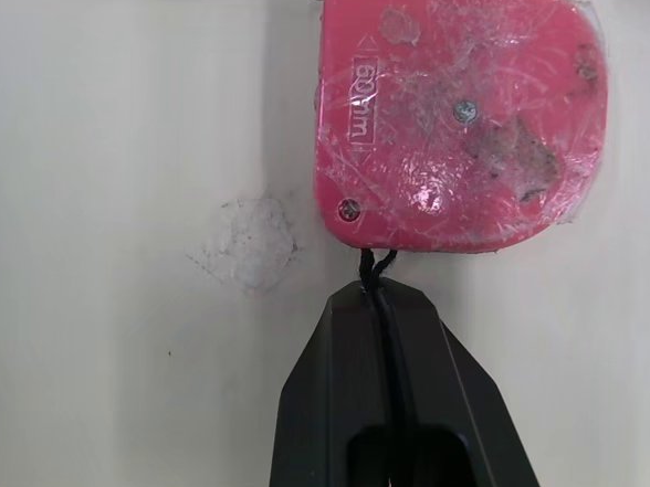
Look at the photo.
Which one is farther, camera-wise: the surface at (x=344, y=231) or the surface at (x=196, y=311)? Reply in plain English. Looks like the surface at (x=196, y=311).
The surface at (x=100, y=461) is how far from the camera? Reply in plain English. 0.108 m from the camera.
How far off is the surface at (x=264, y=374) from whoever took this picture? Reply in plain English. Depth: 0.104 m.
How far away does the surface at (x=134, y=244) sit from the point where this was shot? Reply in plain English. About 0.108 m from the camera.
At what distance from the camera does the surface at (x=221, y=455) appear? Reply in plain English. 0.104 m from the camera.
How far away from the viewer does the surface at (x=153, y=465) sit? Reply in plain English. Approximately 0.106 m.
